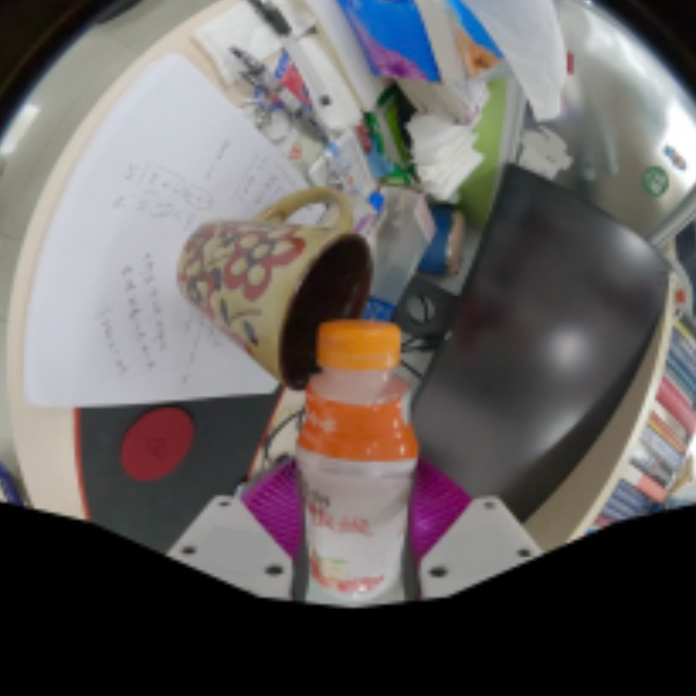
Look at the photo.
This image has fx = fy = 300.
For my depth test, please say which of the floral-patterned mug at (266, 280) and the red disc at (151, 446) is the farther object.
the red disc
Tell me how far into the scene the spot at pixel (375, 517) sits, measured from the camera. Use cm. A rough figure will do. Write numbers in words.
eleven centimetres
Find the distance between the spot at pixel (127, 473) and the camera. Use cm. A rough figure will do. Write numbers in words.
nineteen centimetres
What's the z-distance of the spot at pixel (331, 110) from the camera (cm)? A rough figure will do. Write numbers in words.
nineteen centimetres
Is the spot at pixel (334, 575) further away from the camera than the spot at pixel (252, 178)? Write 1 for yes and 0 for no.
0
